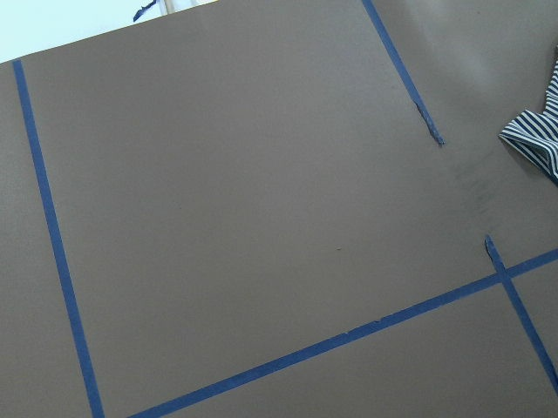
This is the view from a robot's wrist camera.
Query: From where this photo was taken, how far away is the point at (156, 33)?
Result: 0.458 m
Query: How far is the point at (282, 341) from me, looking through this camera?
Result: 0.378 m
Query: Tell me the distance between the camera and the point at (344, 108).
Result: 0.441 m
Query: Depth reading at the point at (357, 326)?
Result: 0.383 m
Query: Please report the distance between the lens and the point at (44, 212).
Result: 0.404 m
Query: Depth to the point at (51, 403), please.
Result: 0.359 m
